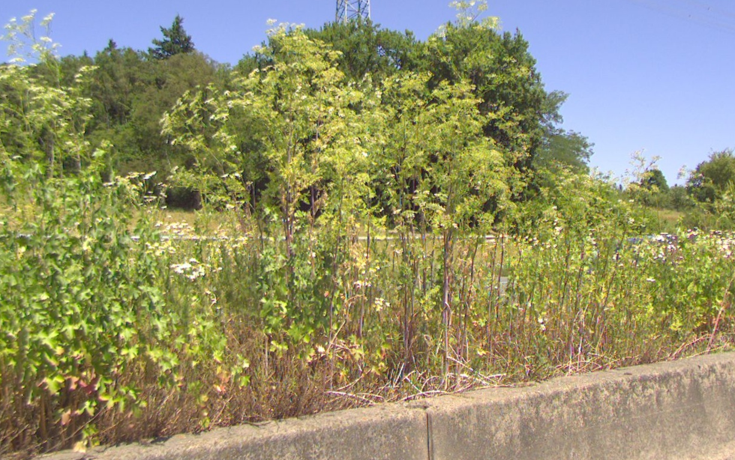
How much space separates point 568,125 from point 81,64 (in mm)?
76100

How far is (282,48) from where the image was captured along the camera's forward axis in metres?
2.38

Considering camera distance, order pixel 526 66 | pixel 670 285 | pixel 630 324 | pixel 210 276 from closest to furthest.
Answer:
pixel 526 66 < pixel 210 276 < pixel 630 324 < pixel 670 285

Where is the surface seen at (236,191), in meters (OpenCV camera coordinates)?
(-0.64, -0.18, 2.83)

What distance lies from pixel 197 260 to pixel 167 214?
1.41ft

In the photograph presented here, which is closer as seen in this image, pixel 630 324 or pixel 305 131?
pixel 305 131

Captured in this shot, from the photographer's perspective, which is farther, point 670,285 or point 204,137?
point 670,285

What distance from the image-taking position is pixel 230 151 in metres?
3.18

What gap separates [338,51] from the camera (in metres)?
2.51

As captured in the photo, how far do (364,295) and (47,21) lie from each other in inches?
78.0

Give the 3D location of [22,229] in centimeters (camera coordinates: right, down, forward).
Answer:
(-119, 0, 197)

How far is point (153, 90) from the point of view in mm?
59929

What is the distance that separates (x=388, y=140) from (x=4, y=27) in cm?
180

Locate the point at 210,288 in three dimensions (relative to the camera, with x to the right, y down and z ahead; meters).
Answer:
(-0.76, 0.27, 2.82)

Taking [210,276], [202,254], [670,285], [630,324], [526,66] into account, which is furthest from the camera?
[670,285]

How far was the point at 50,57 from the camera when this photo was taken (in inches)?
98.2

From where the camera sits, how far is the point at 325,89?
2969 millimetres

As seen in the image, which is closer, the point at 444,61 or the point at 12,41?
the point at 12,41

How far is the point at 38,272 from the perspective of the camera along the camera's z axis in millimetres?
1993

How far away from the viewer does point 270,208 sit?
246cm

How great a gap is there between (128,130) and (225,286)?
66407 mm

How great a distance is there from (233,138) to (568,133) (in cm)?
7133

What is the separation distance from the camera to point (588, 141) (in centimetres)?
7018
